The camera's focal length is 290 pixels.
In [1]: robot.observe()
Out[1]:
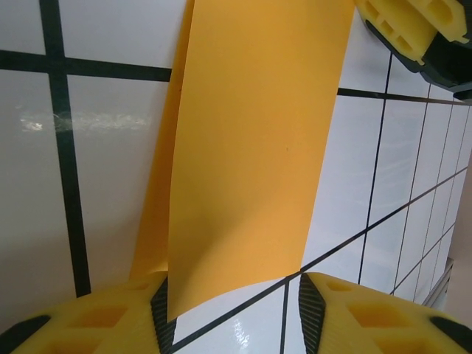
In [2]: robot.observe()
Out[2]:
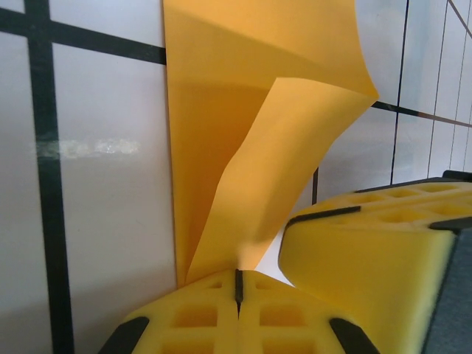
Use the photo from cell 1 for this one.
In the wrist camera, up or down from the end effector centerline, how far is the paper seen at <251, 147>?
up by 0.031 m
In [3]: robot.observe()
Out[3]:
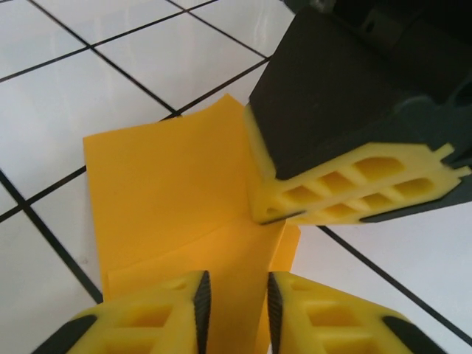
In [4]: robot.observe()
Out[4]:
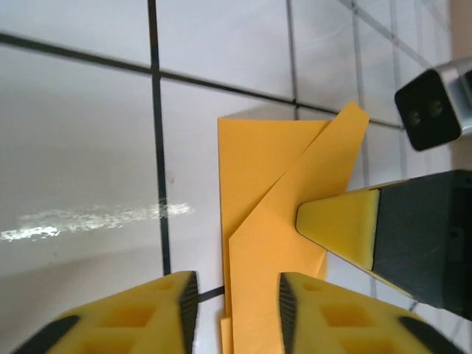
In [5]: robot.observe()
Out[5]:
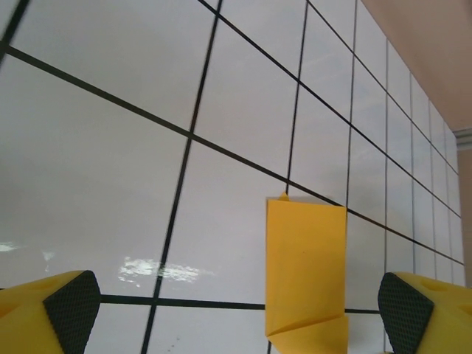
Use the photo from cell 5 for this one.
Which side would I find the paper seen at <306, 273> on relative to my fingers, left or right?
right
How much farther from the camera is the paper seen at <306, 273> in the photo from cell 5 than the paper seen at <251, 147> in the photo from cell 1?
0.131 m
